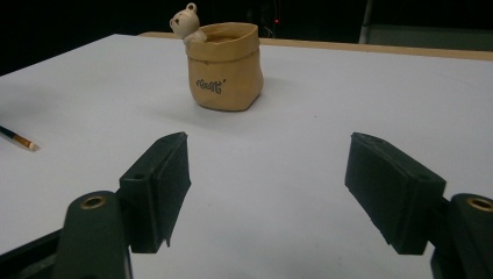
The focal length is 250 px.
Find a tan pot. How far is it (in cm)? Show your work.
Location: (224, 72)
Opposite edges: (189, 70), (260, 64)
Span in pixels = sqrt((260 - 189)^2 + (70 - 64)^2) = 71 px
True span ≈ 7.5 cm
Distance = focal length * true span / span in pixels = 250 * 7.5 / 71 = 26.4 cm
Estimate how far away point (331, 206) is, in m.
0.170
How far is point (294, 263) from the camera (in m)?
0.144
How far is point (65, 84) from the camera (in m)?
0.407
